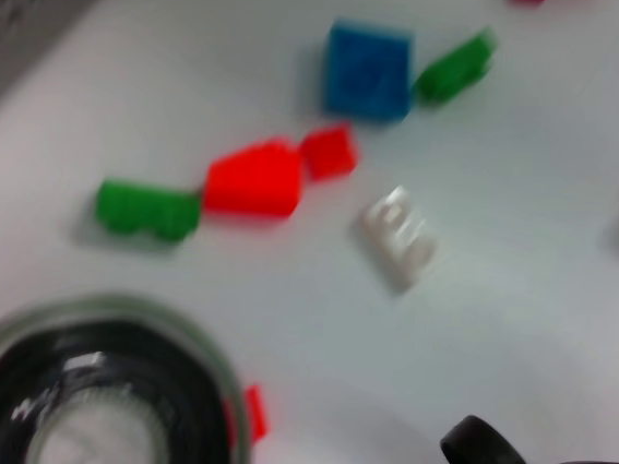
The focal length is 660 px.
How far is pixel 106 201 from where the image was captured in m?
0.207

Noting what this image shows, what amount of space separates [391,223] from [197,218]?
68mm

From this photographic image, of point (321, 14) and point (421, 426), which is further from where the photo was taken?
point (321, 14)

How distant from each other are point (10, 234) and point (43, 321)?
57mm

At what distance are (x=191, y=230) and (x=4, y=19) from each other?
3.12 inches

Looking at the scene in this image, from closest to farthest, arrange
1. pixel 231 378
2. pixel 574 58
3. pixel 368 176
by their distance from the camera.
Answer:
pixel 231 378
pixel 368 176
pixel 574 58

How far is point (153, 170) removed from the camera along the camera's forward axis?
228 millimetres

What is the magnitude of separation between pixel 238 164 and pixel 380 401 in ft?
0.302

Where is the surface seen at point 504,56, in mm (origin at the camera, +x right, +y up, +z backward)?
(82, 74, -280)

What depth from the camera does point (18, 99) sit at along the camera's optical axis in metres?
0.223

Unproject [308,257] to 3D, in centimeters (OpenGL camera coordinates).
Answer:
(0.0, -0.9, -23.2)

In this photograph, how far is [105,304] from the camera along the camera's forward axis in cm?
16.5

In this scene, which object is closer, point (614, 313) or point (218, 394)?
point (218, 394)

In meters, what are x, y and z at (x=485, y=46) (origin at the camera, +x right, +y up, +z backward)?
(0.069, 0.073, -0.262)

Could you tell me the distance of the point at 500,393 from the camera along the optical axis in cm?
23.3

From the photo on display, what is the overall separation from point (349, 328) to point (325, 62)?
0.329ft

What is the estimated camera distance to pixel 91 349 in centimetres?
18.4

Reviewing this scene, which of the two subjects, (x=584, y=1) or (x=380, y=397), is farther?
(x=584, y=1)

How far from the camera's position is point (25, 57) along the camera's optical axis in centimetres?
21.2

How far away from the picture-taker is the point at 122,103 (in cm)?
23.2

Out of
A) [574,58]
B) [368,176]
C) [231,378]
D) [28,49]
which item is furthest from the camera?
[574,58]

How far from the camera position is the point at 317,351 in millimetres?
222

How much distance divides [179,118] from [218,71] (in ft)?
0.080
